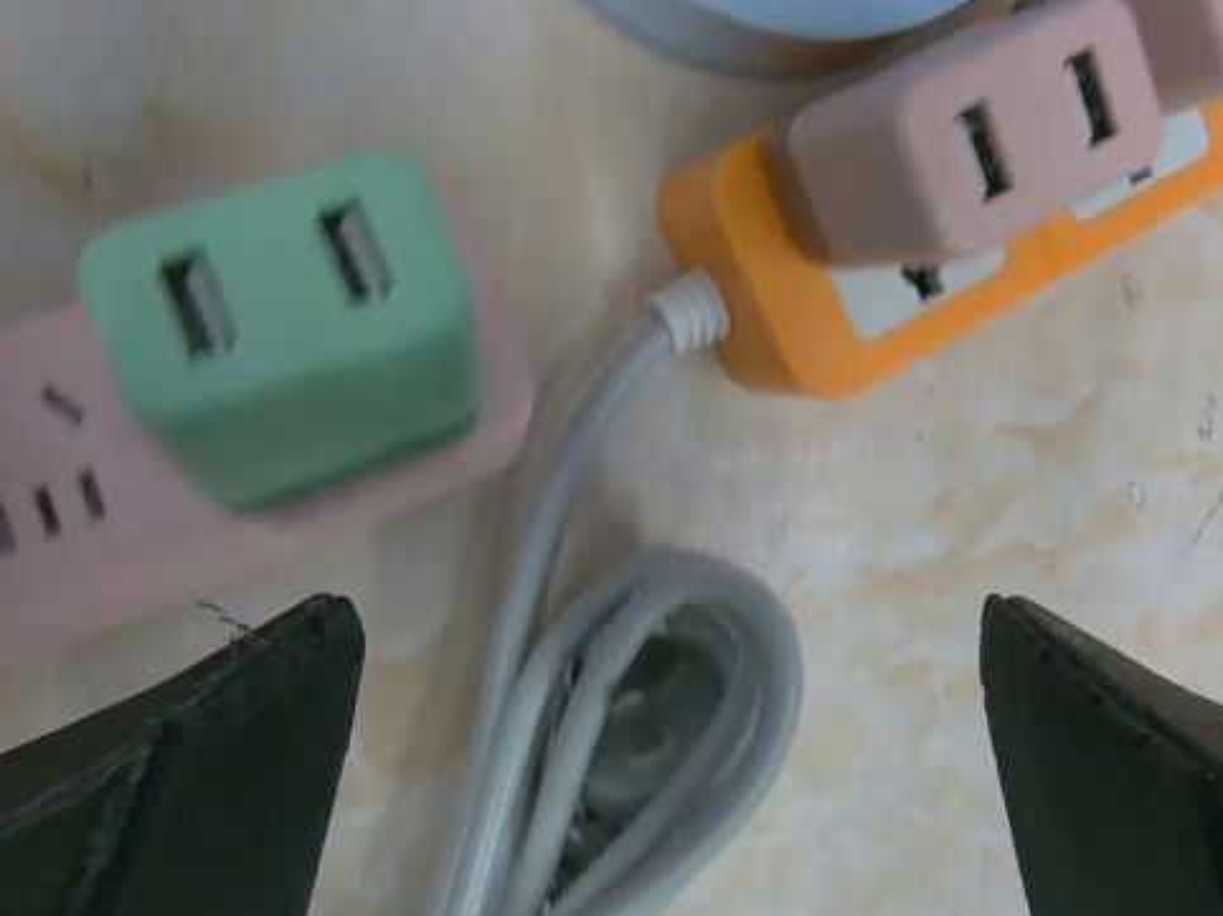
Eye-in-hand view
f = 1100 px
### If this image were a map with north pointing up, which of the green plug or the pink power strip at (8, 521) would lie further north?
the green plug

### Copying the photo's arrangement of the green plug and the orange power strip at (795, 341) onto a shelf, which side would the green plug occupy, right or left?
left

### If you traced a finger across the picture starting from its right side, would it hit the orange power strip at (795, 341) after the green plug?
no

### The pink power strip at (8, 521) would end up on which side, right or left, if the picture were turned through 360°?
left

### Would the lens need a longer focus distance for the green plug than for the orange power strip at (795, 341)?
no

### Which of the green plug or the orange power strip at (795, 341) would a ball rolled straight from the camera at constant speed hit first, if aimed at each in turn?
the green plug

